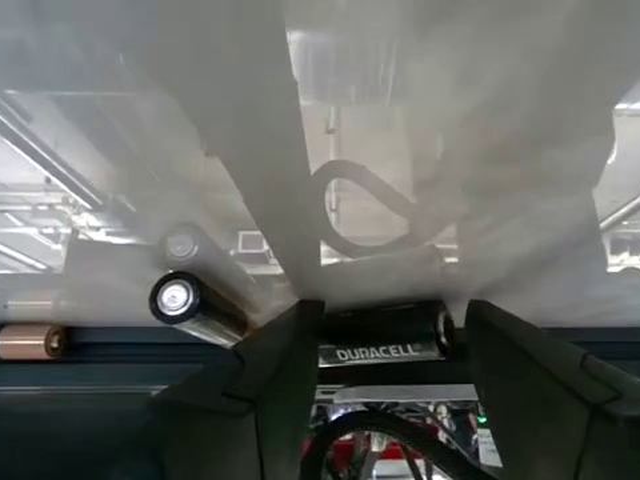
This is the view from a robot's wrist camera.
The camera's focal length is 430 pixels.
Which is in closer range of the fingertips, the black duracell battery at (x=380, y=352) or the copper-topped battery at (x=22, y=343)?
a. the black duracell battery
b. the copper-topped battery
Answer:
a. the black duracell battery
